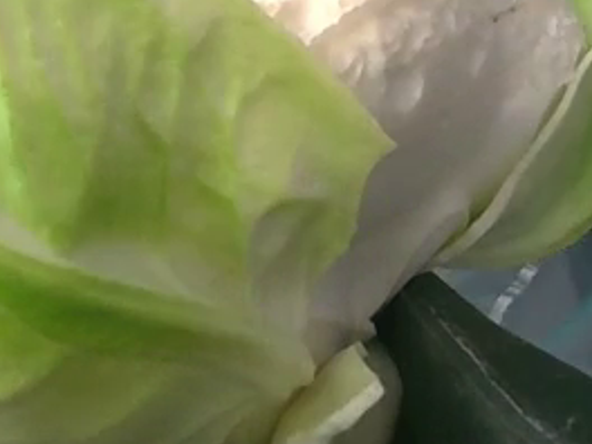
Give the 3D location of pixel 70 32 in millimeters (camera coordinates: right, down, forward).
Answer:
(-18, -15, 75)

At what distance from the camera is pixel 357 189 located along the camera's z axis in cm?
9.3

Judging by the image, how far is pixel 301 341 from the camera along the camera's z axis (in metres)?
0.100

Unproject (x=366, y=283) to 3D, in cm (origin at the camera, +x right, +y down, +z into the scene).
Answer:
(0.7, 0.6, 10.7)

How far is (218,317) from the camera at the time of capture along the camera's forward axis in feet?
0.287

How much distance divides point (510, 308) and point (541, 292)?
2.1 cm

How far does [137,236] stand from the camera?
81mm

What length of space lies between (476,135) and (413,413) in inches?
1.24

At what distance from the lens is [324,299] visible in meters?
0.101

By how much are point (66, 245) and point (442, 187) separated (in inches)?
1.89

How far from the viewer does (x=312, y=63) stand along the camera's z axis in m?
0.088

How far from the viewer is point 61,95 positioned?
7.5cm

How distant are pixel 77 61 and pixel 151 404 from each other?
33mm

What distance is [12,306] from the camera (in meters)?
0.078

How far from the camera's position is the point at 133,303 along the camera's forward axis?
0.081 metres

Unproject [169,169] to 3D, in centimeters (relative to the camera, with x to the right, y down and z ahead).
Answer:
(-1.1, -0.5, 8.2)
